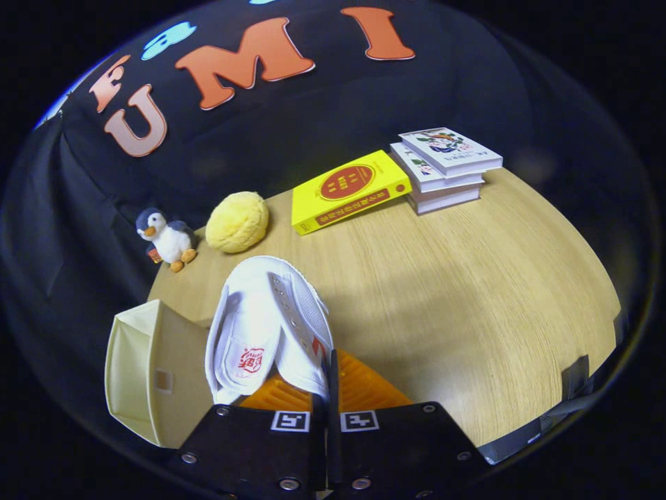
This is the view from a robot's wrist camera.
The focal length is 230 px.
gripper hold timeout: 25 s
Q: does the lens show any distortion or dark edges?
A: Yes, it's a fisheye view with strong curvature and black corners.
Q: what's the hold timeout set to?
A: 25 seconds
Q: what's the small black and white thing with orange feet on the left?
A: a plush penguin toy
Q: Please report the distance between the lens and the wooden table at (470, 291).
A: It's about 11.3 inches away.
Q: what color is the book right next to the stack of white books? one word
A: Yellow
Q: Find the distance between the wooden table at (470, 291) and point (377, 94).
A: I'd say 25.4 inches.
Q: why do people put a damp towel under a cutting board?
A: It keeps the board from sliding around while they chop.
